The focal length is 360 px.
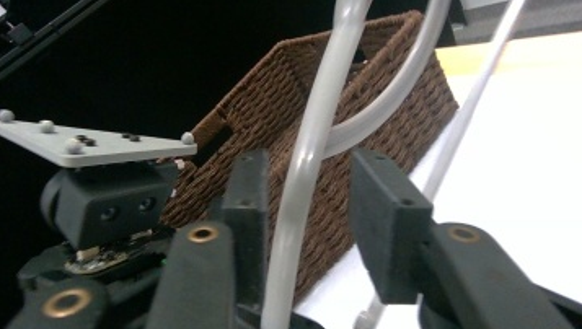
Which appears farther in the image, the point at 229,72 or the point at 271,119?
the point at 229,72

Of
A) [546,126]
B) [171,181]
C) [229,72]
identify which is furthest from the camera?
[229,72]

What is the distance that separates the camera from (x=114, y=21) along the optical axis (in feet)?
2.71

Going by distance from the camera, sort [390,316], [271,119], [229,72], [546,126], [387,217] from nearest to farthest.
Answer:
[387,217], [390,316], [546,126], [271,119], [229,72]

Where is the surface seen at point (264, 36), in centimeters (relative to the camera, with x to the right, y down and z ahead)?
(-7.6, -36.9, 101.7)

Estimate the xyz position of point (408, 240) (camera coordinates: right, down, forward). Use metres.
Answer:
(0.026, 0.017, 0.079)

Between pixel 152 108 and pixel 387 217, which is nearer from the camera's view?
pixel 387 217

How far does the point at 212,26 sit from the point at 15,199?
0.66 metres

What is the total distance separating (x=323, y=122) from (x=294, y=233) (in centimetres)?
3.5

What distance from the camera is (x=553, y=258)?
0.799 feet

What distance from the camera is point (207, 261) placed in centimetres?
6.5

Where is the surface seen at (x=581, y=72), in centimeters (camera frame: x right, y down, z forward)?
(27.3, -8.7, 34.3)

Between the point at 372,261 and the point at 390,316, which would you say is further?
the point at 390,316

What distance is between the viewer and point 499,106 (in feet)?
1.20

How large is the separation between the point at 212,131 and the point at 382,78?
0.26 m

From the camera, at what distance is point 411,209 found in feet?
0.25

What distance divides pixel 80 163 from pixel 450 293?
127mm

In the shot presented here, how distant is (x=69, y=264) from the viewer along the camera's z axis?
5.58 inches

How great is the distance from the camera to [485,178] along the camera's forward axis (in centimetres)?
31.7

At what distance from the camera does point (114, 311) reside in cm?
6.2

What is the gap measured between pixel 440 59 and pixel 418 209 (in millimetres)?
469

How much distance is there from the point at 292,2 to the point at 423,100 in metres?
0.80

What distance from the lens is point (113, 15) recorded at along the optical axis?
82.3cm
